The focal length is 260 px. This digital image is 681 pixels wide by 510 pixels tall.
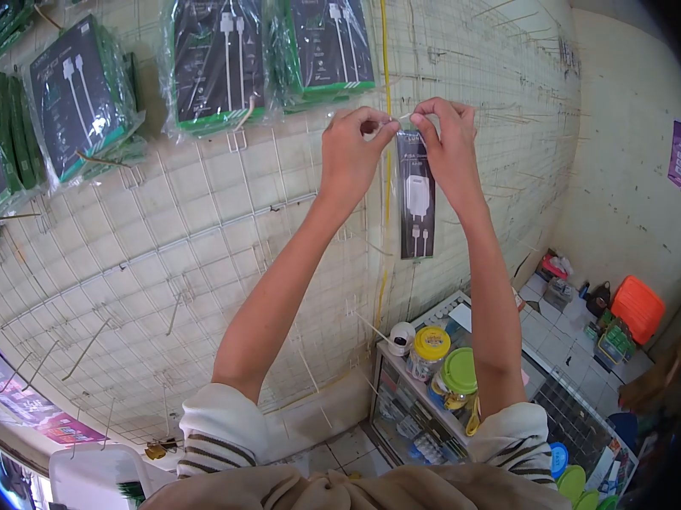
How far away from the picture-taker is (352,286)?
0.683 meters

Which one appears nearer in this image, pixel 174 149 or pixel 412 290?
pixel 174 149

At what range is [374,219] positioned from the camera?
1.926ft

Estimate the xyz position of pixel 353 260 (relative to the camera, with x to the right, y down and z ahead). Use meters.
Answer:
(0.030, 0.013, 0.624)

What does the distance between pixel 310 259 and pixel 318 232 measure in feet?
0.086

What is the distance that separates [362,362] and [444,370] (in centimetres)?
40.7

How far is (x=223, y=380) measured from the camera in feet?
0.741

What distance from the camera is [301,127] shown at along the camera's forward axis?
0.407 metres

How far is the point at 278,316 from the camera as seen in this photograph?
24.3cm

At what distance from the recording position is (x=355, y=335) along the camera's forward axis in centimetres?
83.5

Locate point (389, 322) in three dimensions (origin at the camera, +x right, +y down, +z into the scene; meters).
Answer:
(0.174, 0.239, 0.897)

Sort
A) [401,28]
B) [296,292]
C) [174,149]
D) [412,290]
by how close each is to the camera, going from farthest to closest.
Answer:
[412,290] > [401,28] > [174,149] > [296,292]

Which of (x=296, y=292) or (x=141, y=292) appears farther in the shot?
(x=141, y=292)

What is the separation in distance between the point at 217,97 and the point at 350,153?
5.51 inches

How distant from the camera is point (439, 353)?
61.4cm

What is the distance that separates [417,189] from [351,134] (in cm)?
10.8

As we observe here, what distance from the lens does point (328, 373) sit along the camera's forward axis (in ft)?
2.852

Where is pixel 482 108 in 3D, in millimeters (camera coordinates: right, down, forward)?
(426, -420, 597)

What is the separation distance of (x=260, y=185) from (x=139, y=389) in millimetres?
604

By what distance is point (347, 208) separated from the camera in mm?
235

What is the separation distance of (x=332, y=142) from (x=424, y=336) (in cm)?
55.6

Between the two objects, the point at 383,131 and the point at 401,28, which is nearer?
the point at 383,131

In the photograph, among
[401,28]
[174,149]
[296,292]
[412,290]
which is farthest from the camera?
[412,290]
